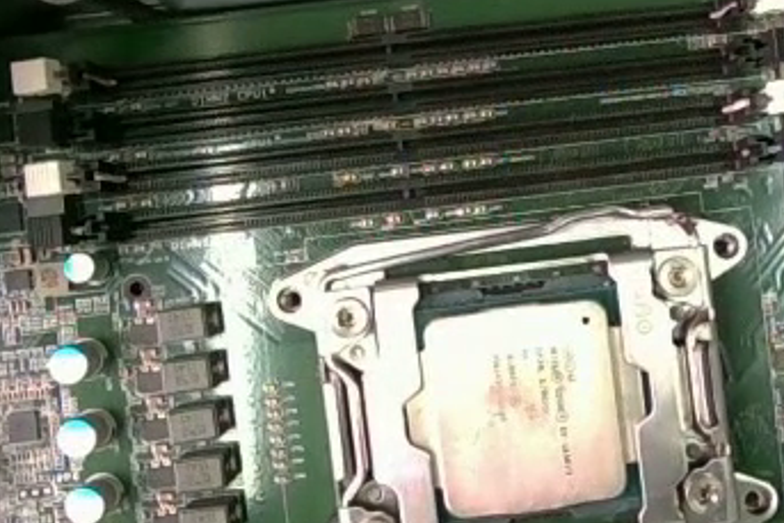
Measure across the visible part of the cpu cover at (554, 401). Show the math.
True size ≈ 8.3 cm
Edges: (330, 431), (722, 379)
Apparent size = √((722 - 330)² + (431 - 379)²) = 395 px
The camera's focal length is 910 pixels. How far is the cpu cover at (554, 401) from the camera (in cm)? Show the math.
Distance = focal length × true size / apparent size = 910 × 8.3 / 395 = 19.1 cm
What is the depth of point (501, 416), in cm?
18.6
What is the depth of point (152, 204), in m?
0.19
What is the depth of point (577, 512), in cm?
19.1
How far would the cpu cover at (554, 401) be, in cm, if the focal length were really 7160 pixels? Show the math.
Distance = focal length × true size / apparent size = 7160 × 8.3 / 395 = 150.5 cm
